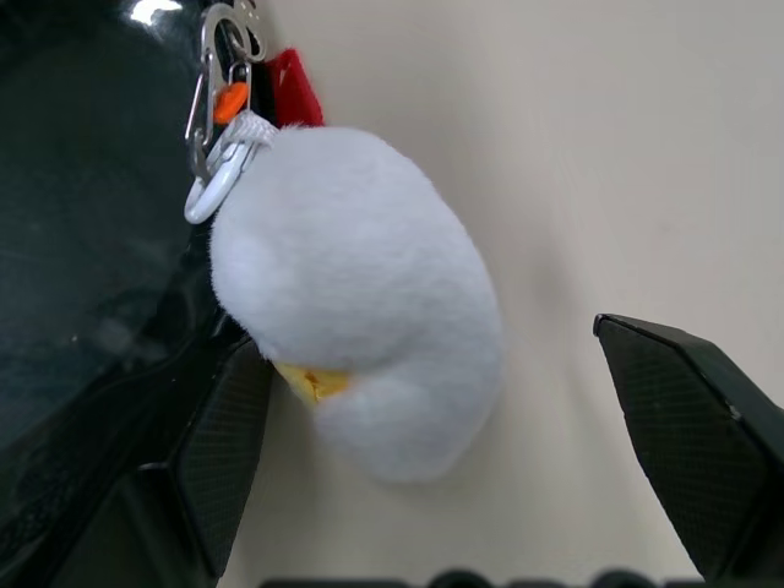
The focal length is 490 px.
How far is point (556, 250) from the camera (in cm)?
12.4
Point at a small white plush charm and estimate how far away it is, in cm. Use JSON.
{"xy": [347, 268], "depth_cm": 7.2}
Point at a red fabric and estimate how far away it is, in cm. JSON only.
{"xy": [298, 107], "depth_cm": 10.8}
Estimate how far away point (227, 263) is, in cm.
7.6
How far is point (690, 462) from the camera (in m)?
0.07
